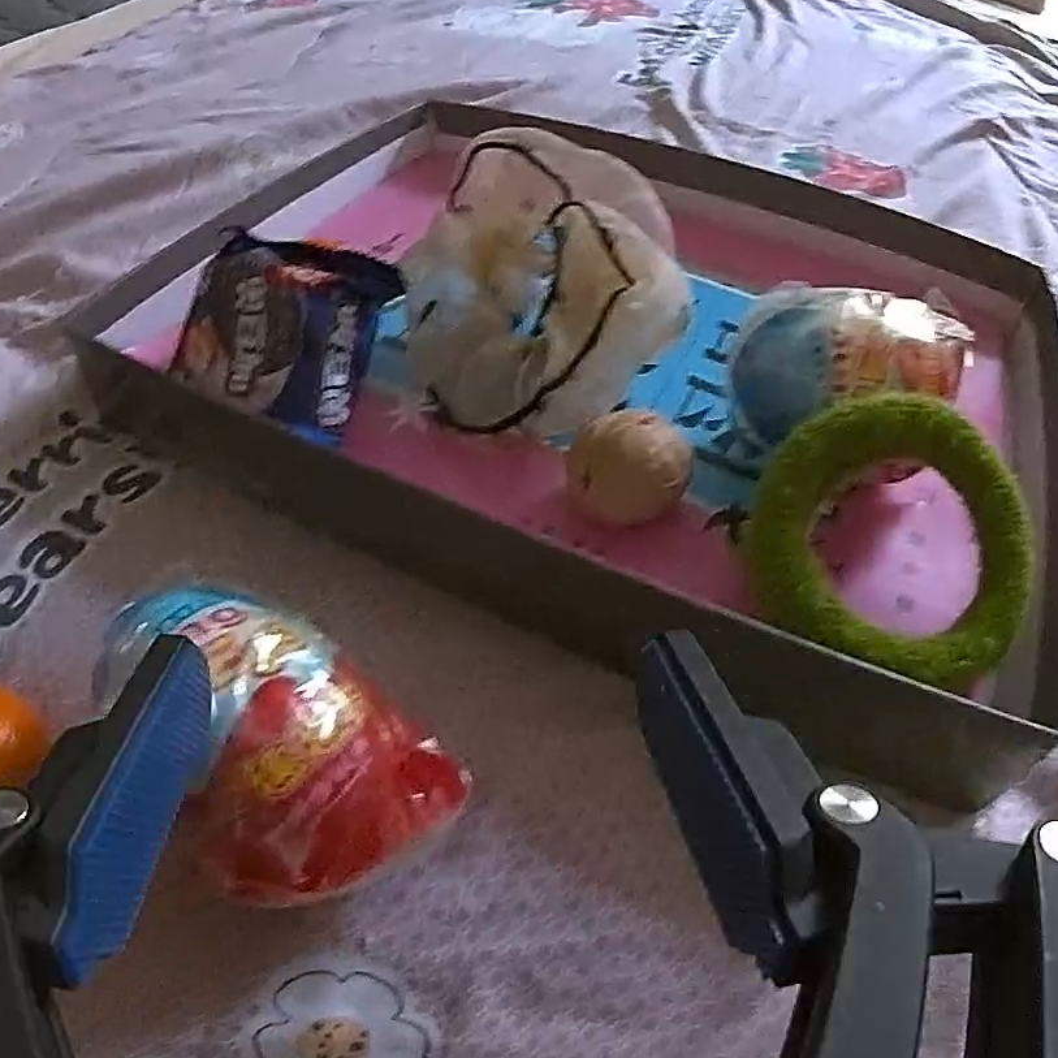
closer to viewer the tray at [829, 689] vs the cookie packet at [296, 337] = tray
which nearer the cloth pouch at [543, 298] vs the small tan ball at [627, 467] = small tan ball
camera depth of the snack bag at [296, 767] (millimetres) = 121
